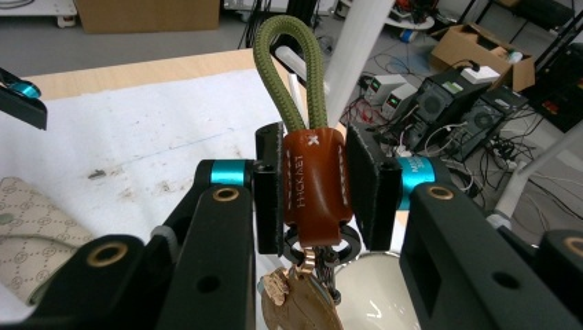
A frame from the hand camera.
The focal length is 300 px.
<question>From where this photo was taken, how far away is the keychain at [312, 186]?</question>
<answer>100 mm</answer>
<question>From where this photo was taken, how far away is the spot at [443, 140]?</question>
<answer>1486 mm</answer>
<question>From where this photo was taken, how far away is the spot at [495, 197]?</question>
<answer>1406 mm</answer>
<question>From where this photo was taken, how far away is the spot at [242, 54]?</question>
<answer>569 mm</answer>
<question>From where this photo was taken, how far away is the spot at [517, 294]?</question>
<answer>46 mm</answer>
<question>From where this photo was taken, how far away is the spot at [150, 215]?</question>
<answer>302 mm</answer>
